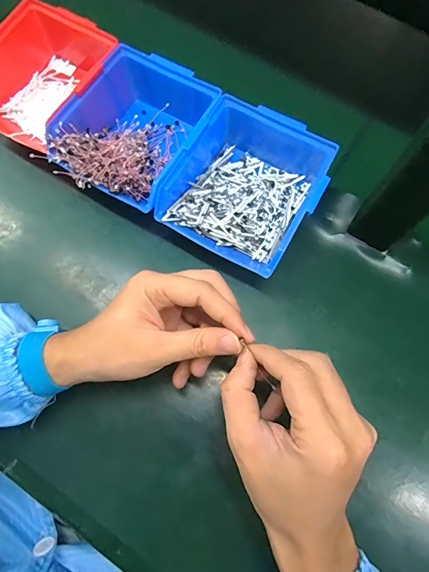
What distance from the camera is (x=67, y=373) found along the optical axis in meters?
0.27

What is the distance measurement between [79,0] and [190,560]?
0.66 meters

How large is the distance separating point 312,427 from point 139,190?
26.3 cm

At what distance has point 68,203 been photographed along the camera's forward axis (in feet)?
1.24

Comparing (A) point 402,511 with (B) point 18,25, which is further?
(B) point 18,25

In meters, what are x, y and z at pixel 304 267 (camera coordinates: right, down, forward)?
(0.090, -0.019, 0.364)

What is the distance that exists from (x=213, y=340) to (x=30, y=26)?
391 millimetres

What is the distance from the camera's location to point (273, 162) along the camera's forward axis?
1.279 feet

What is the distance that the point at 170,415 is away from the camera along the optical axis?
325mm

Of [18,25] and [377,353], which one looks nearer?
[377,353]

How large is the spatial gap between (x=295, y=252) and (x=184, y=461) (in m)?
0.22

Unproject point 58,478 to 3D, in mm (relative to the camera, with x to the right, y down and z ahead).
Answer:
(-134, 164, 311)

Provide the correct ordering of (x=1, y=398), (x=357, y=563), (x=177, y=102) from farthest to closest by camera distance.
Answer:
(x=177, y=102) → (x=1, y=398) → (x=357, y=563)

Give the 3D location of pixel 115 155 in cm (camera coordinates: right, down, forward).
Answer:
(-9.4, -12.4, 34.4)

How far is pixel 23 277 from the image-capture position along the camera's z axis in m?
0.36

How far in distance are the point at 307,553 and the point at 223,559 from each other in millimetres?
106

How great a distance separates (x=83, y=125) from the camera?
363 millimetres

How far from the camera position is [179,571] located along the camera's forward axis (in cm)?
28.2

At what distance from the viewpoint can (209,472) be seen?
303 mm

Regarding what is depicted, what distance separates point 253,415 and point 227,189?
0.750 feet

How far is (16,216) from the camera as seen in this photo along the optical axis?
0.38 m

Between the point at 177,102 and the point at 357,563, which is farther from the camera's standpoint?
the point at 177,102

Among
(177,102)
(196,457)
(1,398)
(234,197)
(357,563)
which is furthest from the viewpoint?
(177,102)
